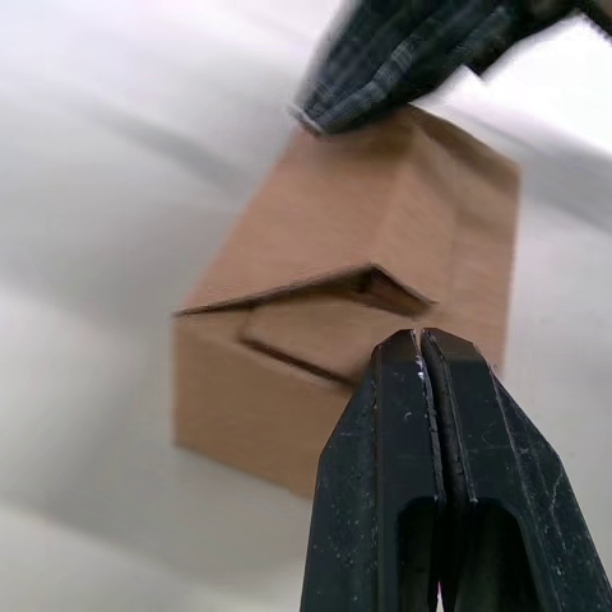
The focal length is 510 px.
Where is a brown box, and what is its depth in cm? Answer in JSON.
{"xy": [378, 230], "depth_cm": 10.7}
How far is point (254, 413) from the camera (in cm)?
10.6
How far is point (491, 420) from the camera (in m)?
0.07
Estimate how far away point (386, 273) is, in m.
0.10
